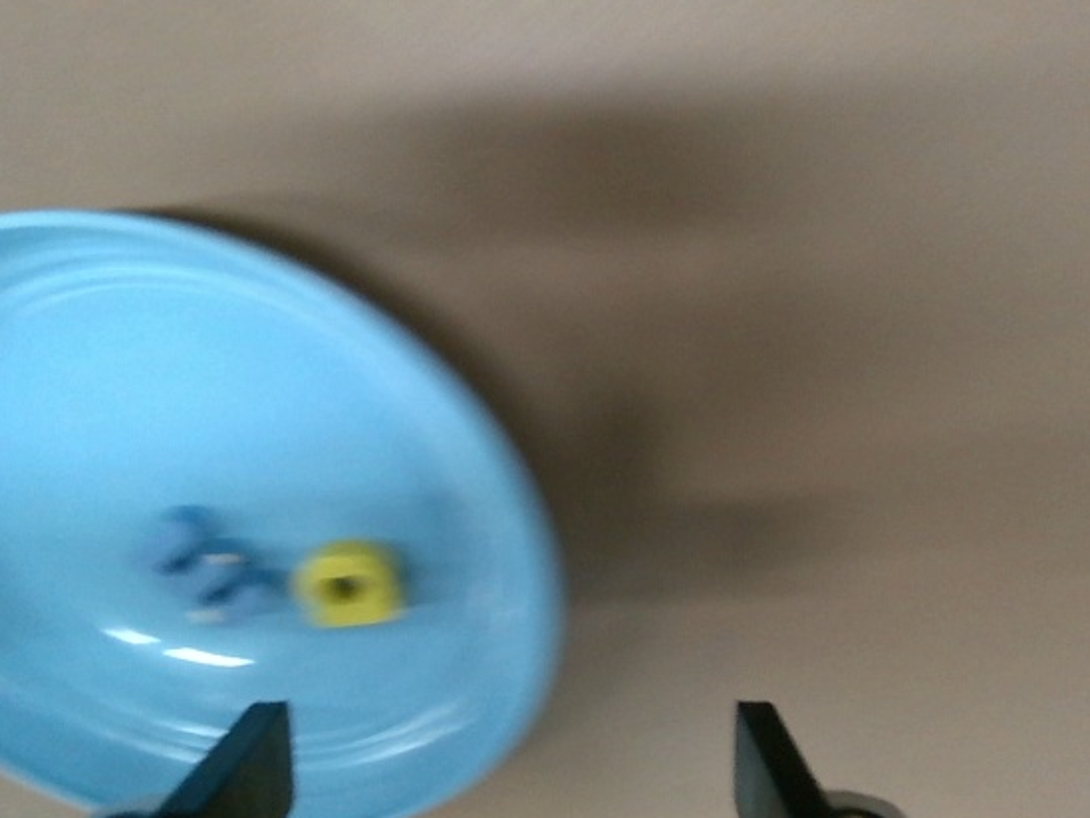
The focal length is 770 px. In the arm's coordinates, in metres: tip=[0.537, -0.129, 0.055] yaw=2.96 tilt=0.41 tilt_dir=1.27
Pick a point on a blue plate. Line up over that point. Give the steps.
Blue plate: pixel (128, 370)
Going straight down, the gripper lands at: (530, 601)
Error right in the image: about -0.102 m
Error up in the image: about 0.057 m
Image right, in the arm's axes = (cos(yaw), sin(yaw)) = (cos(2.96), sin(2.96)) = (-0.984, 0.181)
Image up, in the arm's axes = (-sin(yaw), cos(yaw)) = (-0.181, -0.984)
Move = error right * image right + error up * image up = -0.102 * (-0.984, 0.181) + 0.057 * (-0.181, -0.984) = (0.090, -0.075) m
Target = tip + move = (0.537, -0.129) + (0.090, -0.075) = (0.627, -0.204) m
Length of the move = sqrt(0.090^2 + (-0.075)^2) = 0.117 m
Lined up before moving (within 0.02 m)? 0.117 >= 0.02, so no
